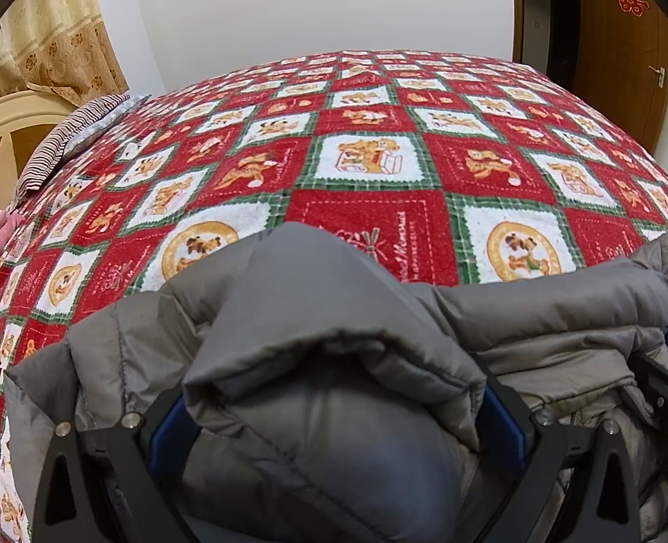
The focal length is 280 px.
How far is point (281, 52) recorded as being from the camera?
1.415 meters

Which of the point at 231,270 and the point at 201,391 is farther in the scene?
the point at 231,270

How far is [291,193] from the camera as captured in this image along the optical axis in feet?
0.602

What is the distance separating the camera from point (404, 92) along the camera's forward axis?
1.102 feet

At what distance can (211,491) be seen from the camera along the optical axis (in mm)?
69

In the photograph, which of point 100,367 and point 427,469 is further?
point 100,367

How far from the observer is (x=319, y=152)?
0.219 meters

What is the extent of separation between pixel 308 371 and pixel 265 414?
0.016m

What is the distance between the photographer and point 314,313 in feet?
0.218

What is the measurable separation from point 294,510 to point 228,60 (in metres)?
2.170

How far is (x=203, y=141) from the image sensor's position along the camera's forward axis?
312mm

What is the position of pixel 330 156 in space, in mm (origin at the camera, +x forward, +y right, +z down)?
(211, -3, -91)

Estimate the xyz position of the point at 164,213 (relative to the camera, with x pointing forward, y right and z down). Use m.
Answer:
(0.219, -0.153, -0.054)

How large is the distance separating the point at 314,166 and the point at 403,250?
0.104m

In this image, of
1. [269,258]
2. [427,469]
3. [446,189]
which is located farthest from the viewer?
[446,189]

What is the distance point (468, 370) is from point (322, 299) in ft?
0.151

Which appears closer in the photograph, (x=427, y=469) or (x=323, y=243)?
(x=427, y=469)

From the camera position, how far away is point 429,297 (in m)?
0.104

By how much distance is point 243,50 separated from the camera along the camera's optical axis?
138.7 centimetres

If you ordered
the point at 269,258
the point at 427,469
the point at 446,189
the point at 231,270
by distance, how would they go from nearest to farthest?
the point at 427,469 < the point at 269,258 < the point at 231,270 < the point at 446,189

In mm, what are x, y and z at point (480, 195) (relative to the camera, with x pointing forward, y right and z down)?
(165, 97, -51)

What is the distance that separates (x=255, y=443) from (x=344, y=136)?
0.240 metres

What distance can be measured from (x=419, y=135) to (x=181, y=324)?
0.235 metres
